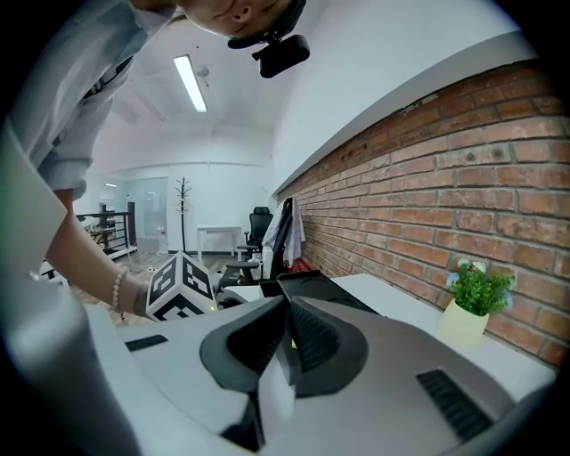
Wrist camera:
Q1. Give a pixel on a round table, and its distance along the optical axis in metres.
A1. no round table in this image

Q2. I'd like the distance from the camera to point (175, 232).
A2. 2.48 metres

Q3. Work out how far point (354, 225) is from the camera's viewpoint.
A3. 0.68 metres

